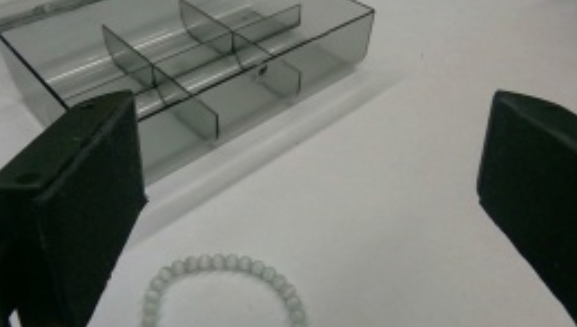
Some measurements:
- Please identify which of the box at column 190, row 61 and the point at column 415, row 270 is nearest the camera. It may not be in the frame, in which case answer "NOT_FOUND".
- The point at column 415, row 270.
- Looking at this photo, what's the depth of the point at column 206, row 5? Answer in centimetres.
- About 35.1 centimetres.
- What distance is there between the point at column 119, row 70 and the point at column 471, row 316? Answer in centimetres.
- About 24.5 centimetres.
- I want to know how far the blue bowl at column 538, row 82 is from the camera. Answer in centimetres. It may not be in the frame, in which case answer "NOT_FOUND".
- NOT_FOUND
